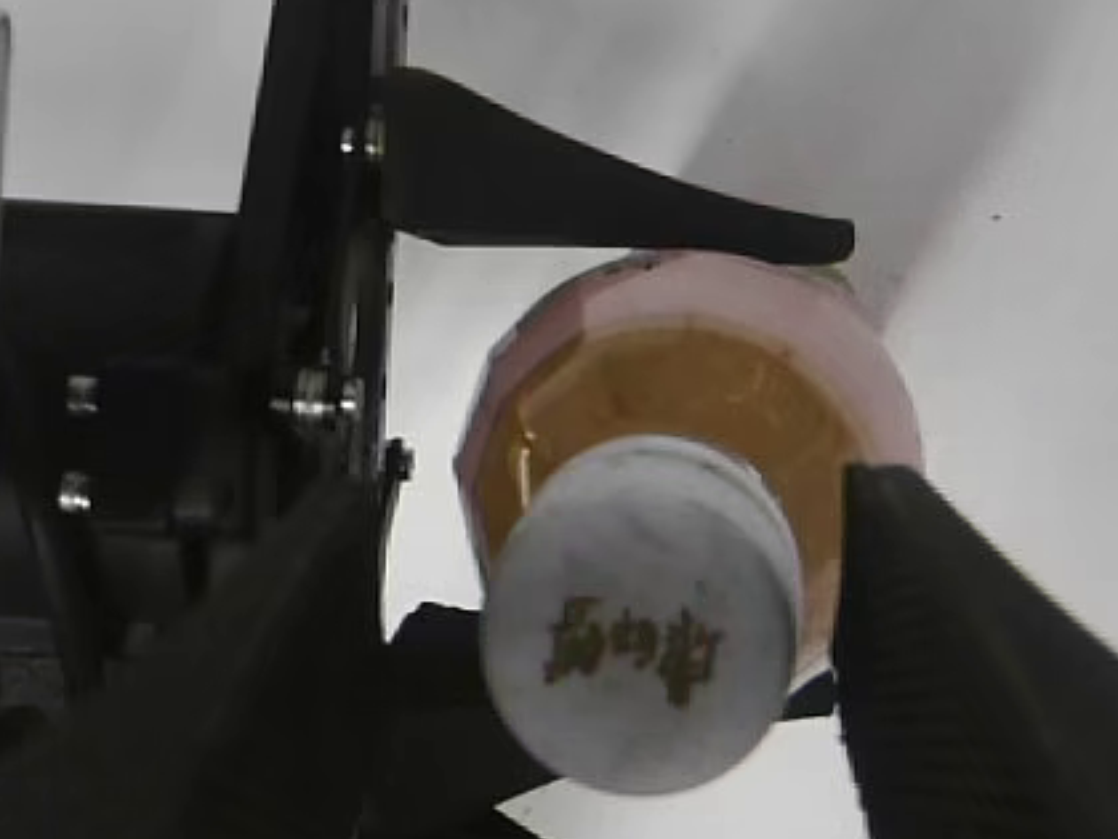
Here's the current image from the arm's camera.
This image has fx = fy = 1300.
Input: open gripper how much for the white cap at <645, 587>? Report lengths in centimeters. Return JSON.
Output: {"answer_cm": 2.8}
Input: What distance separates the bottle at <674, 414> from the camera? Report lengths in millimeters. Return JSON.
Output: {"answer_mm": 154}
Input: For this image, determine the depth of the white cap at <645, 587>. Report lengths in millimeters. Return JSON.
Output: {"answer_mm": 116}
